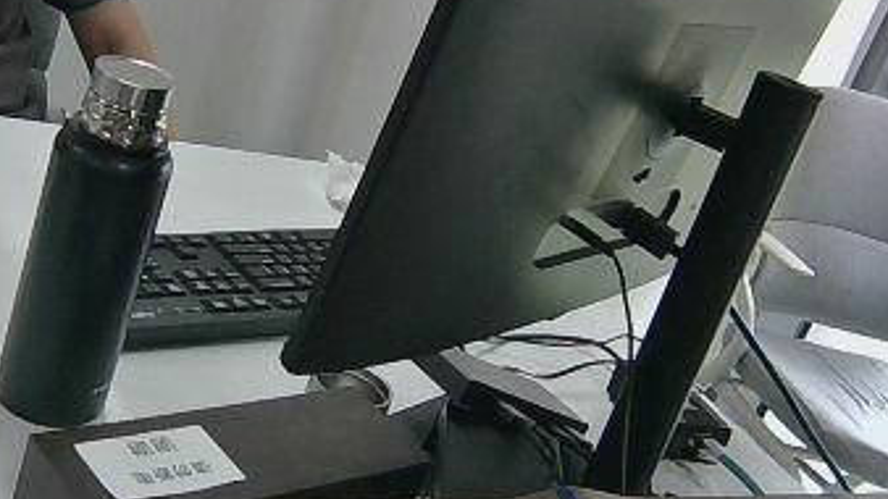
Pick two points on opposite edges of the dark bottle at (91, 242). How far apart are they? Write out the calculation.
Actual size ~ 6.4 cm
Edge pixels: (34, 226), (140, 256)
Size in the image = sqrt((140 - 34)**2 + (256 - 226)**2) = 110 px
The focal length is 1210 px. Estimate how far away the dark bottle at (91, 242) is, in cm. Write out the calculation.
Distance from the camera = focal length * actual size / size in the image = 1210 * 6.4 / 110 = 70.4 cm
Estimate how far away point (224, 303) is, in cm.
92.7
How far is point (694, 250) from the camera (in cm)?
74.9
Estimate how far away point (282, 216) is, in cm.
116.0
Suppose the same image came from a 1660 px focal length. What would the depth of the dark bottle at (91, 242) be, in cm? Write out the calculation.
Distance from the camera = focal length * actual size / size in the image = 1660 * 6.4 / 110 = 96.6 cm
